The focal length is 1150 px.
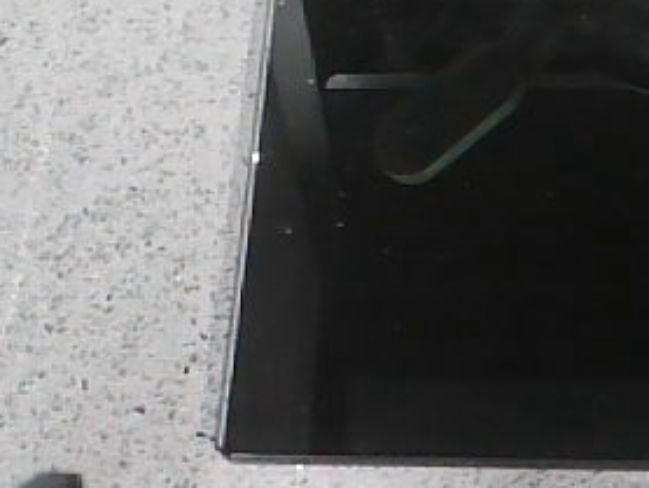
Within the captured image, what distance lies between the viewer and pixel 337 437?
0.282 m

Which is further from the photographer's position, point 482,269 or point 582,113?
point 582,113

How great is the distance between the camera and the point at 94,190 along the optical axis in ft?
1.082

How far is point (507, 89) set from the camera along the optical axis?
327 millimetres

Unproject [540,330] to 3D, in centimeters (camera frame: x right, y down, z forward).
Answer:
(5.5, 2.2, 28.9)

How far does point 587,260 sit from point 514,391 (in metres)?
0.042

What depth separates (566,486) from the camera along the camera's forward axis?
0.888ft

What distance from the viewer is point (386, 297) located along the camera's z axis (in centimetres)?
29.9

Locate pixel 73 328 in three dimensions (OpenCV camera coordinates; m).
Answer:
(-0.065, 0.022, 0.309)

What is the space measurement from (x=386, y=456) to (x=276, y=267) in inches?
2.39

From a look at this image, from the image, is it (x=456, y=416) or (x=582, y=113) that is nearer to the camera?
(x=456, y=416)

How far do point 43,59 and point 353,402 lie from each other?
14.6 centimetres

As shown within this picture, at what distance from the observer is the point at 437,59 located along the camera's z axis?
33.5cm

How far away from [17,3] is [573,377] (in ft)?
0.671

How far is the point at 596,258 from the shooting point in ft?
0.974

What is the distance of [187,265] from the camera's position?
315 mm

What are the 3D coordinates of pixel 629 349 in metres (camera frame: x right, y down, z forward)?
(0.077, 0.026, 0.283)

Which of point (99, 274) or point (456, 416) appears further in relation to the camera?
point (99, 274)

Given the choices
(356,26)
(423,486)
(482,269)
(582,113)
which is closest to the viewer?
(423,486)

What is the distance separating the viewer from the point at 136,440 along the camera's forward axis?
0.291 metres

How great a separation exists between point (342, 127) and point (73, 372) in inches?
3.88

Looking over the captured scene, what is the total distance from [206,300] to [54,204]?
0.176ft

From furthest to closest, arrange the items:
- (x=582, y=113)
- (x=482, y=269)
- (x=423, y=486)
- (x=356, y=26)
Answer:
1. (x=356, y=26)
2. (x=582, y=113)
3. (x=482, y=269)
4. (x=423, y=486)
